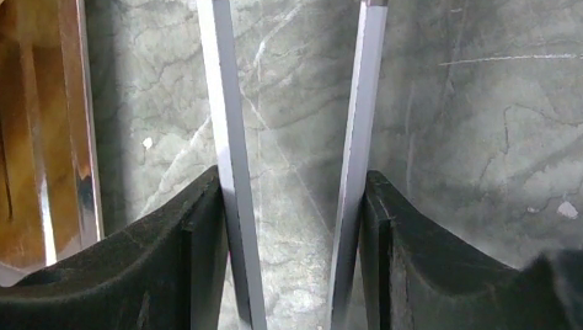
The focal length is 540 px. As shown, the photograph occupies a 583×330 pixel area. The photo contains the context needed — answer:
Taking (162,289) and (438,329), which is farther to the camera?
(162,289)

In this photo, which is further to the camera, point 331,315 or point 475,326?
point 331,315

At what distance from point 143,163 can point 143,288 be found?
0.372 feet

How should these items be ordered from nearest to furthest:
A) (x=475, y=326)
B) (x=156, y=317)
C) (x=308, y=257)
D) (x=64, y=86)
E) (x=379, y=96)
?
(x=475, y=326), (x=156, y=317), (x=379, y=96), (x=308, y=257), (x=64, y=86)

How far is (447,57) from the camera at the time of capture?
131mm

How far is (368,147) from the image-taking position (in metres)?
0.137

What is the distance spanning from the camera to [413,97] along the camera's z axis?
139mm

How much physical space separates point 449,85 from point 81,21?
12.2cm

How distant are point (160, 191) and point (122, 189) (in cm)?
1.9

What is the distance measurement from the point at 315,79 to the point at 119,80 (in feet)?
0.251

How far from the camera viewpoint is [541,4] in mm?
117

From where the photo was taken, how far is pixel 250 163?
0.171 metres

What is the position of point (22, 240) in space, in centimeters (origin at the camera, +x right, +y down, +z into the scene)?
(-11.7, 3.2, 24.2)

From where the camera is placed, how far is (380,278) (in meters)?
0.120

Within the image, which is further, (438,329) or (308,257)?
(308,257)

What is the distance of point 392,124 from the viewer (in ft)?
0.472

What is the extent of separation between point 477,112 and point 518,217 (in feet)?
0.095

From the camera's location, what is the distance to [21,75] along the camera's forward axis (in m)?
0.212

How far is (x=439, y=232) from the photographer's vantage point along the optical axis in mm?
97

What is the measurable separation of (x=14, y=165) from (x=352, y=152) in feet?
0.531

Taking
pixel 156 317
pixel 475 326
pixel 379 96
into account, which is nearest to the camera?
pixel 475 326

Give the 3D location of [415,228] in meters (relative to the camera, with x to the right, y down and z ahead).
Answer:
(0.023, 0.012, 0.100)

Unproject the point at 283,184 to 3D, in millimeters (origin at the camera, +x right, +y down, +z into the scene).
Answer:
(-2, 6, 167)
